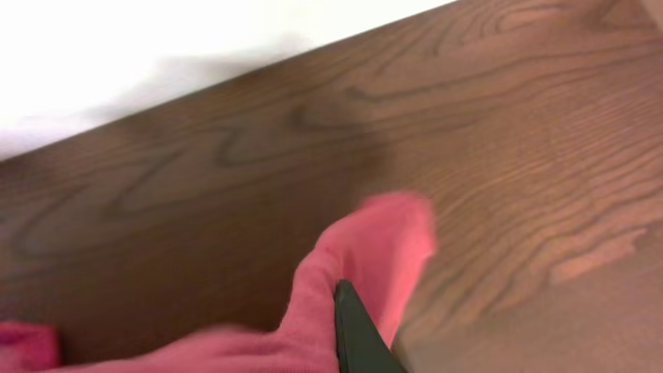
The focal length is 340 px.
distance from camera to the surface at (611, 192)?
around 14.4 inches
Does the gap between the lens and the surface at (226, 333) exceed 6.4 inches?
yes
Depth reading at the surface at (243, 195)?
around 14.7 inches
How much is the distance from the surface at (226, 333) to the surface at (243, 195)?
around 5.6 inches
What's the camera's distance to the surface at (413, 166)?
around 14.8 inches
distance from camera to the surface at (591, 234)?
around 14.0 inches
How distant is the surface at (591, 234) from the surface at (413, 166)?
around 7.9 inches
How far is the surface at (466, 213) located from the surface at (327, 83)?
around 8.6 inches
